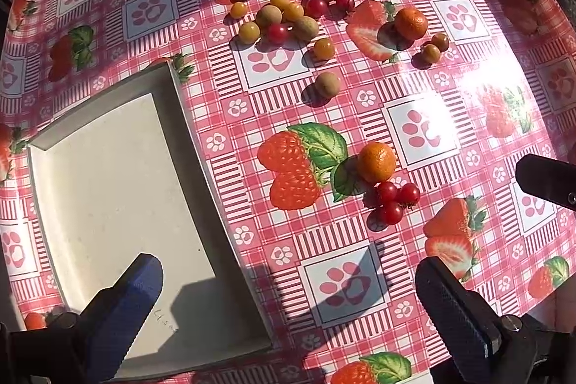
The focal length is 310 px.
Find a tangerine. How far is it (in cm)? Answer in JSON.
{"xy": [377, 161], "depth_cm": 25.9}
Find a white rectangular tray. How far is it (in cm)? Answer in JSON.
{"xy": [97, 187], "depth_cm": 29.1}
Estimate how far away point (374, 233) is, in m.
0.28
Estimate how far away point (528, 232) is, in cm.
27.4
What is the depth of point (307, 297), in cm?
27.5
